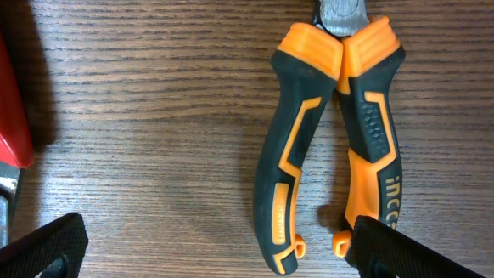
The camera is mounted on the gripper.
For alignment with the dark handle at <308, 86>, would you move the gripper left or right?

That's right.

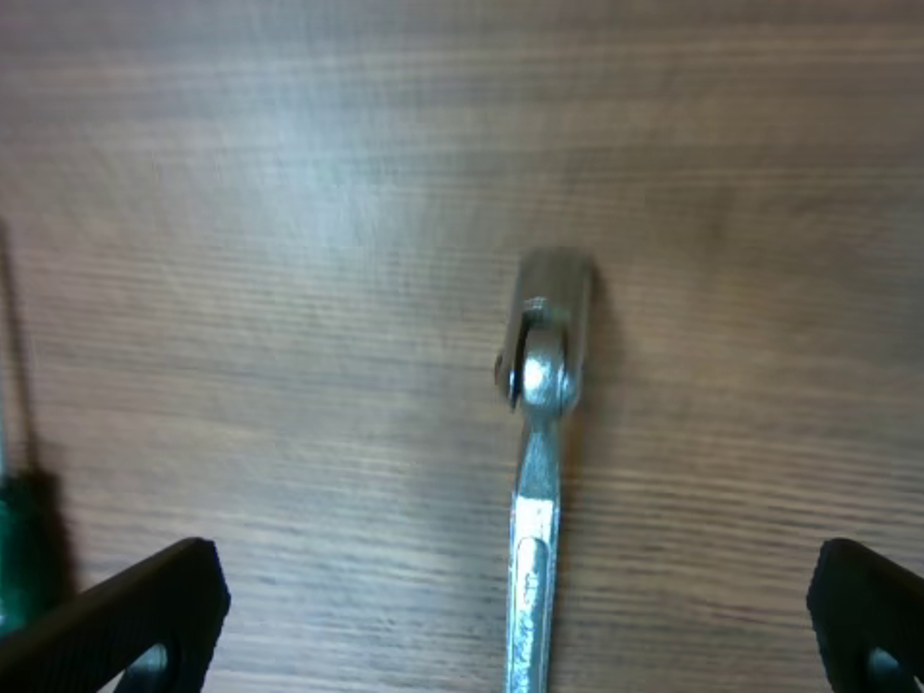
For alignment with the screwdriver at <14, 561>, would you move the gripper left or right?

That's left.

